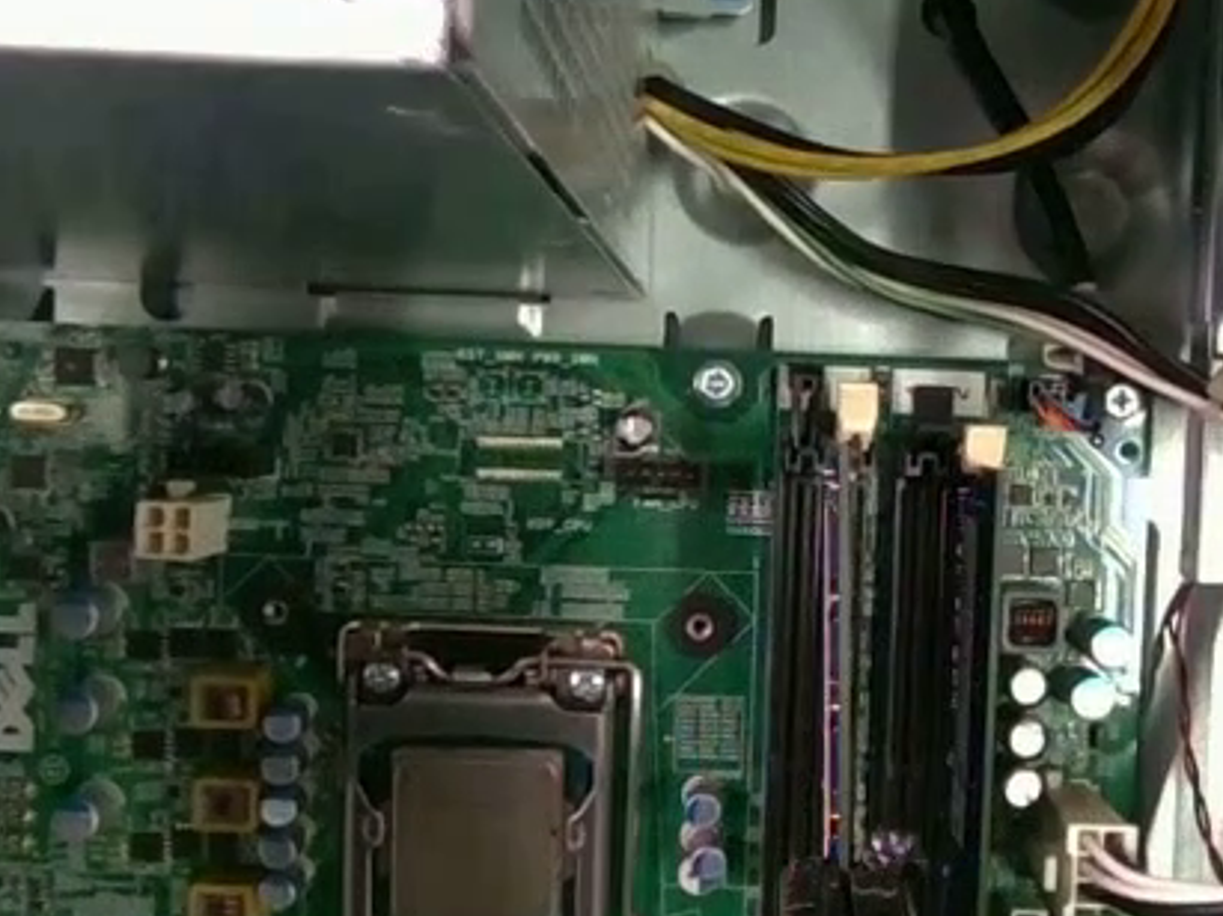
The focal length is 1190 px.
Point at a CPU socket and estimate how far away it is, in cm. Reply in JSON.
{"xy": [489, 774], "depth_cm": 20.5}
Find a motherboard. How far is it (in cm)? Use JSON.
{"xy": [316, 700], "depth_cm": 20.8}
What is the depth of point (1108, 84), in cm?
16.2
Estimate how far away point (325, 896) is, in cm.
20.8
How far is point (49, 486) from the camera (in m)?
0.206
